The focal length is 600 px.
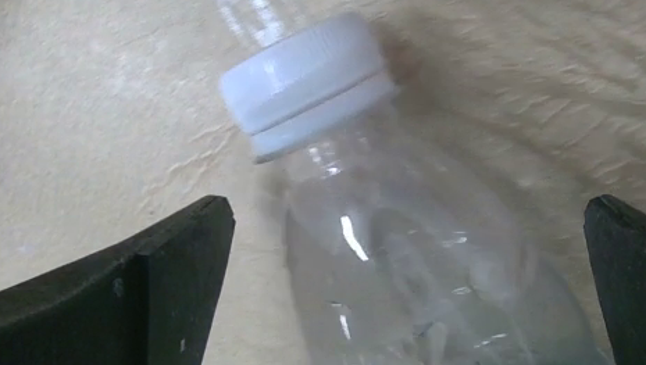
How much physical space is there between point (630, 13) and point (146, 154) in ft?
0.43

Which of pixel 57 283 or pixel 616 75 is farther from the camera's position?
pixel 616 75

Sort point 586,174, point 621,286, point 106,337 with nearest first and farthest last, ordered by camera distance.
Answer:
point 106,337 → point 621,286 → point 586,174

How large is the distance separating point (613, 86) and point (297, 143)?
0.241ft

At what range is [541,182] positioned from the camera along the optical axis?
0.14 meters

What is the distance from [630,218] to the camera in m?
0.12

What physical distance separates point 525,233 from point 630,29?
0.06 metres

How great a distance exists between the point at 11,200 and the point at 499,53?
15.0 cm

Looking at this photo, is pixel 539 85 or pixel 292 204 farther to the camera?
pixel 292 204

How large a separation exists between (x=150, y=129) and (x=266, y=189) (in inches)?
1.38

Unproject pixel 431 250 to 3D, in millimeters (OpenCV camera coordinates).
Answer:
(29, 18, 157)

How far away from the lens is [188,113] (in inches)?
6.49

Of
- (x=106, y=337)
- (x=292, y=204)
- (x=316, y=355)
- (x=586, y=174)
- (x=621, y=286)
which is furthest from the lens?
(x=316, y=355)

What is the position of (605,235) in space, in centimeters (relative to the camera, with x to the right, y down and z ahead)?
(6.4, 1.2, 13.0)

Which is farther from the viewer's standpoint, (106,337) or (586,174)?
(586,174)

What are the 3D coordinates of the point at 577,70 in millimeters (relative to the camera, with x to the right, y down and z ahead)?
(59, -26, 131)

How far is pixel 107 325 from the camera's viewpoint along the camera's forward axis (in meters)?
0.10

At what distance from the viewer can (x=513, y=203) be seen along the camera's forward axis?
149 millimetres

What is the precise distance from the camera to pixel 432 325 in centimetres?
16.6

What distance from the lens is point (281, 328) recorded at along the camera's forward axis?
0.19 metres

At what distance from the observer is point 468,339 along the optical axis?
0.16 metres

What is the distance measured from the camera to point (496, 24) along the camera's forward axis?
13.2 centimetres
